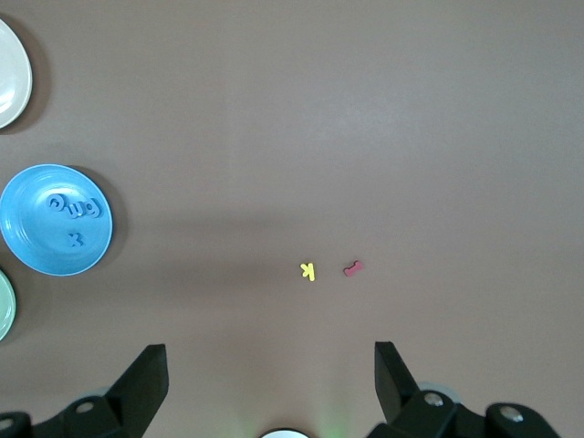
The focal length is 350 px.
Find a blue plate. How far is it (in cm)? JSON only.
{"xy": [56, 213], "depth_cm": 62.5}
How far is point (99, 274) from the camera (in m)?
0.65
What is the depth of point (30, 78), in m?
0.58
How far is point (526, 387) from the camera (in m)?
0.68
